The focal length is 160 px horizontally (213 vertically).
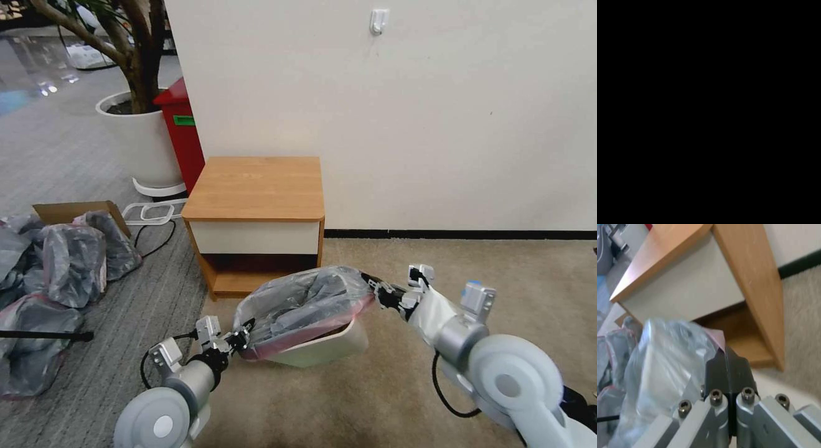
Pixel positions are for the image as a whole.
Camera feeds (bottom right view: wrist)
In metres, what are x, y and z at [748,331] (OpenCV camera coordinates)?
(0.156, -0.015, 0.633)

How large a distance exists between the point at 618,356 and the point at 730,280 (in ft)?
2.690

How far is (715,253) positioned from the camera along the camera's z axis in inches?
12.89

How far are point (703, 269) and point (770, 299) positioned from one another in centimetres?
26.3

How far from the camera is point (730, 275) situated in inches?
13.96

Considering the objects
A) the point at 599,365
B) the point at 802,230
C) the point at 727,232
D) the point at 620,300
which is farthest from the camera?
the point at 599,365

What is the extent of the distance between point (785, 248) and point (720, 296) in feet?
1.429

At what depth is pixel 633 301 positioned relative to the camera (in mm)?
487

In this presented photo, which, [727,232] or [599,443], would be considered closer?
[727,232]

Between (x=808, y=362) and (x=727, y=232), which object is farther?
(x=808, y=362)

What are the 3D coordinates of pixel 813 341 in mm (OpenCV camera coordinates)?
(358, 14, 539)

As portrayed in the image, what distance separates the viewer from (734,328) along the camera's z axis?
2.227 ft

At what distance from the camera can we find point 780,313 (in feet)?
2.010

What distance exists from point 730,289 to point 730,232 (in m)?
0.091

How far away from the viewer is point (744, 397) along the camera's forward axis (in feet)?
0.297

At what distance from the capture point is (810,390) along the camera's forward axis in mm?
483

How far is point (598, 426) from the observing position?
839mm

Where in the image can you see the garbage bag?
(666,357)
